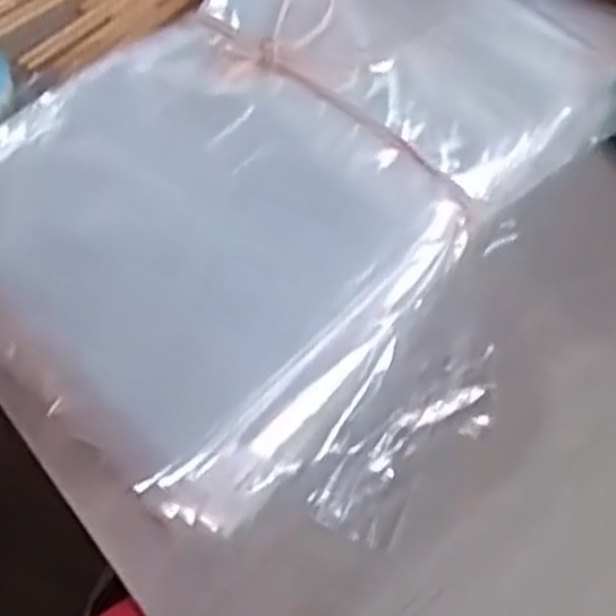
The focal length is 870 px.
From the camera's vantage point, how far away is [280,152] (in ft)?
1.511

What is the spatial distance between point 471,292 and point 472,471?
0.339 ft

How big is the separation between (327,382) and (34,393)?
14.4cm

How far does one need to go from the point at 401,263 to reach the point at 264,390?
100 millimetres

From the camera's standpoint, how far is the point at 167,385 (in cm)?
41.6

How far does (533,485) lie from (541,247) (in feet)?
0.481

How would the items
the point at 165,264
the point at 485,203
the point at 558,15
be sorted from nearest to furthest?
the point at 165,264
the point at 485,203
the point at 558,15

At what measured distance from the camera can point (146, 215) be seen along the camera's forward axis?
0.424 m

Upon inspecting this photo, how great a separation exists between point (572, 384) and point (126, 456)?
0.819 ft

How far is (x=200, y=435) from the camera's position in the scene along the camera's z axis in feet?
1.354

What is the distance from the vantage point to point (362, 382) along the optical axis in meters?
0.434

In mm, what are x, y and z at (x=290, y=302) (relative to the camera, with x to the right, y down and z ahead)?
(-9, -3, 436)

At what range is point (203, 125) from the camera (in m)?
0.456

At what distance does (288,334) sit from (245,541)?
105 mm

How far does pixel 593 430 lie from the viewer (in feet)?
1.602

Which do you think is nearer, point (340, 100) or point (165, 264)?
point (165, 264)

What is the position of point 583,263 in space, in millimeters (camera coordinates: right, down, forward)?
(165, -28, 534)

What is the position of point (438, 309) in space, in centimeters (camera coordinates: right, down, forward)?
(7.3, 0.0, 49.7)

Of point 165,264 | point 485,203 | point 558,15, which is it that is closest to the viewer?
point 165,264

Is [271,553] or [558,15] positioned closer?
[271,553]

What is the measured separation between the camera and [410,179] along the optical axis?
0.471 meters

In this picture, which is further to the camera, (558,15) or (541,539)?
(558,15)

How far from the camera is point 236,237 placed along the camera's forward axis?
0.436 metres
